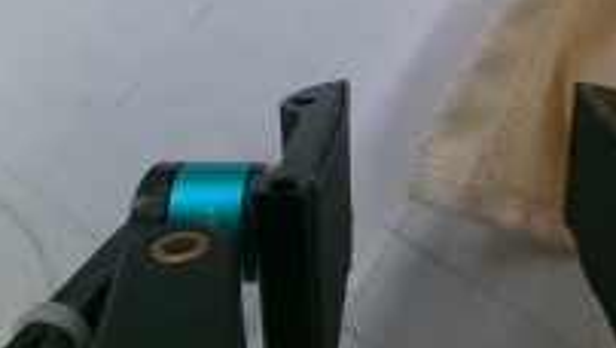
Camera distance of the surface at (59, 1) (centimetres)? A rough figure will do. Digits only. 14
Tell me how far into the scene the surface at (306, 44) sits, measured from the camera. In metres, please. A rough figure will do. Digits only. 0.14
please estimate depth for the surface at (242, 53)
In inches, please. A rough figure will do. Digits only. 5
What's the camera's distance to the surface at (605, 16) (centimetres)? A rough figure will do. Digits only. 13
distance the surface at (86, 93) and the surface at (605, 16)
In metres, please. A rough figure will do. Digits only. 0.11
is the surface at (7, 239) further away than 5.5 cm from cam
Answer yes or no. yes
